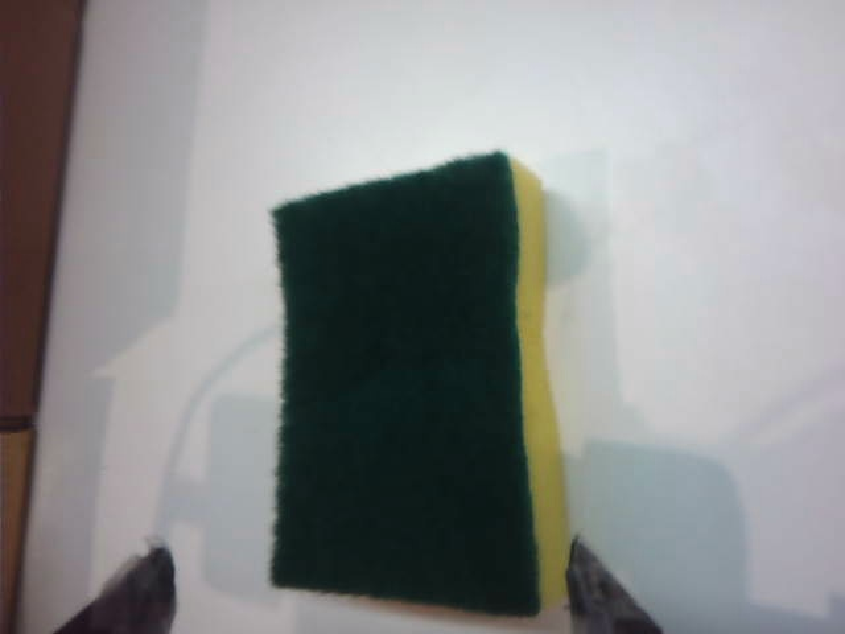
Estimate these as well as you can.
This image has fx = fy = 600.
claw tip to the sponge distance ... 5cm
